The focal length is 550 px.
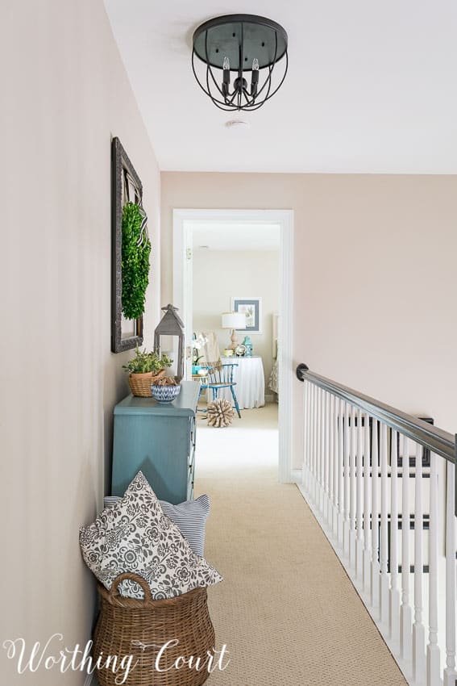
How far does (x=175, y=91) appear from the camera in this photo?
2850 mm

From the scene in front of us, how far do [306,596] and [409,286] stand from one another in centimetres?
266

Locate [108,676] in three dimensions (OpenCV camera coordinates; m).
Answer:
(-0.37, 1.04, 1.70)

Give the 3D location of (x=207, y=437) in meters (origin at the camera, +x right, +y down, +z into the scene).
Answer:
(-0.23, 1.03, 5.99)

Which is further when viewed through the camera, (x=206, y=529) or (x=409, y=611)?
(x=206, y=529)

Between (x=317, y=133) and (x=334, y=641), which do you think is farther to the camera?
(x=317, y=133)

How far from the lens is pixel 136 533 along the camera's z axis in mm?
1663

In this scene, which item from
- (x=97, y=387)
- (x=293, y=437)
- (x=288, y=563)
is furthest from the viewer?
(x=293, y=437)

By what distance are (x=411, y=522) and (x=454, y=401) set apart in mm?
1033

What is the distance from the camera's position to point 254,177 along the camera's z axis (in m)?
4.30

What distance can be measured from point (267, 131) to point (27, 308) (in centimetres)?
265

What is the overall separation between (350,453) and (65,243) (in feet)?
6.53

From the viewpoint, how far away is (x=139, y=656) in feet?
5.44

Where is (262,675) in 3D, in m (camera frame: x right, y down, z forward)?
(0.12, 1.16, 1.92)

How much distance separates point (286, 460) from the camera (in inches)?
169

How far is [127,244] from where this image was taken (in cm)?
246

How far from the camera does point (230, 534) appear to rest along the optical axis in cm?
319

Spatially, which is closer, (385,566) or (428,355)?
(385,566)

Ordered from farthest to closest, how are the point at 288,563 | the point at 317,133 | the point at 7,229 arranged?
the point at 317,133 > the point at 288,563 > the point at 7,229

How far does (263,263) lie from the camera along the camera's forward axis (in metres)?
8.81

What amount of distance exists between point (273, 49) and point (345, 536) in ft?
7.82

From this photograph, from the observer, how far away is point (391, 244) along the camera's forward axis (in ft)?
14.1

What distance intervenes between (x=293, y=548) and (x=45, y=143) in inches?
97.6
